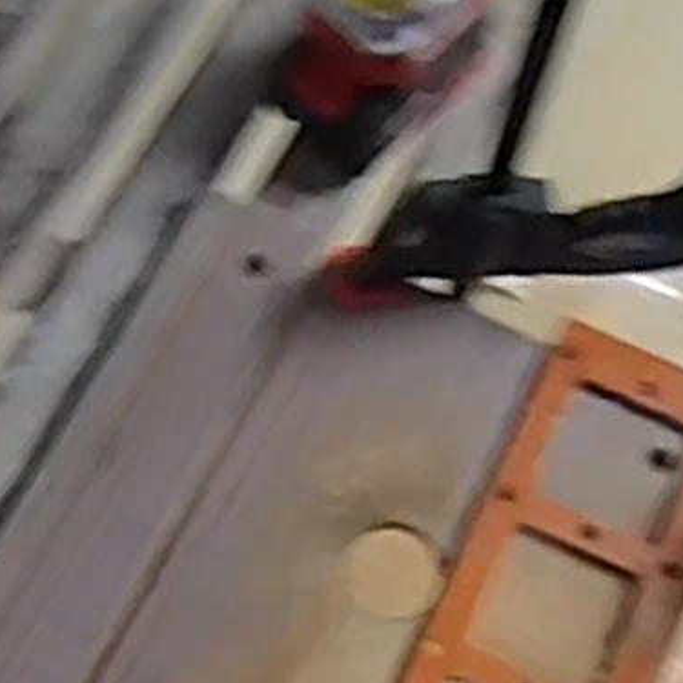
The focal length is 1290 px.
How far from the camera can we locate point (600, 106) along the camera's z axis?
71.12 inches

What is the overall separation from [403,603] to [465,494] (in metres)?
0.069

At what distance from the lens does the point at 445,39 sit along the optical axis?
0.677 meters

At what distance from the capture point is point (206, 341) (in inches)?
26.59

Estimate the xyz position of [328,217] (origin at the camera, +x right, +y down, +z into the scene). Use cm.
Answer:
(-0.7, -6.8, 71.5)

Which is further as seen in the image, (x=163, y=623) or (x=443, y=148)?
(x=443, y=148)

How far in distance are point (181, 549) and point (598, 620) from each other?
0.211m

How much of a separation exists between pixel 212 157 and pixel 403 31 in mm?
143

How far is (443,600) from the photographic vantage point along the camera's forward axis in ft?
2.084

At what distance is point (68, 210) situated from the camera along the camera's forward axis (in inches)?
28.74

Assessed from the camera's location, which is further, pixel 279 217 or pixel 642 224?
pixel 279 217

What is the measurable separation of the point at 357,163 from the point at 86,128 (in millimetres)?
159

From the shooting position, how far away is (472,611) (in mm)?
632

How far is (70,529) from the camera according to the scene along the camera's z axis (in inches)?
25.19

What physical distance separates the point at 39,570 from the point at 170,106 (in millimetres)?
277

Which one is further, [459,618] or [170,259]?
[170,259]

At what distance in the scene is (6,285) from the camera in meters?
0.718

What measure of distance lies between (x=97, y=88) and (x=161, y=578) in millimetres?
297

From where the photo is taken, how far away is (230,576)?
632 mm

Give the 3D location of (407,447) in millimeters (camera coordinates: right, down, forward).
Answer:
(34, 55, 671)

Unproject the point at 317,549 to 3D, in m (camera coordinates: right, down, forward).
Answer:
(-0.012, 0.104, 0.639)
